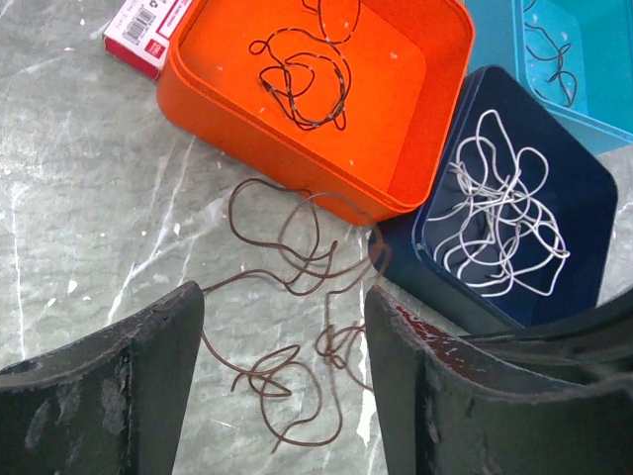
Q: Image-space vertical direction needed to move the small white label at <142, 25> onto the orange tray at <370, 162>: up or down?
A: down
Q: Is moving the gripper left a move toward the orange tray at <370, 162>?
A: No.
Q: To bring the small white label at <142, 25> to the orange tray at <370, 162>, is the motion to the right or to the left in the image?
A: right
